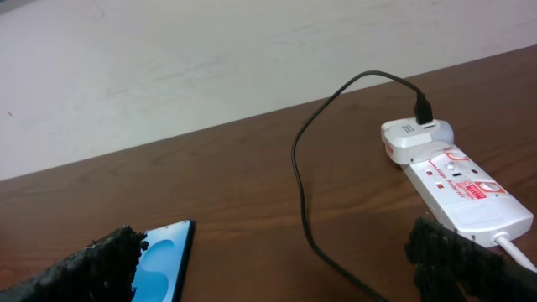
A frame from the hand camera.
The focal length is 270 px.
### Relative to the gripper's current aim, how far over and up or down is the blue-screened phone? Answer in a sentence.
The alignment correction needed for the blue-screened phone in the end effector's frame is 12.2 cm left and 18.5 cm down.

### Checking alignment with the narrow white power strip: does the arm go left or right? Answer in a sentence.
Measured against the claw, the narrow white power strip lies right.

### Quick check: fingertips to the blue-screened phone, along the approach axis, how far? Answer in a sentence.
Counting only the direction the gripper points, the blue-screened phone is ahead of the jaw tips by 15.5 cm.

